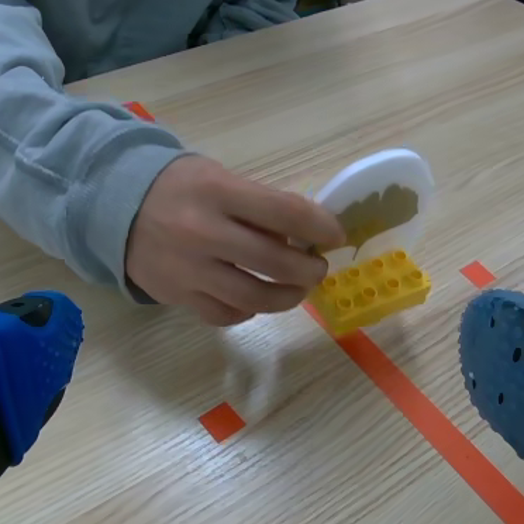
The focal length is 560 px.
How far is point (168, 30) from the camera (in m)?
0.624
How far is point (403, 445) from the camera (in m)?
0.308
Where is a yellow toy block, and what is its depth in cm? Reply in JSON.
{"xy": [386, 285], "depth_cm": 32.7}
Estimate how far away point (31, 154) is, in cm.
31.2
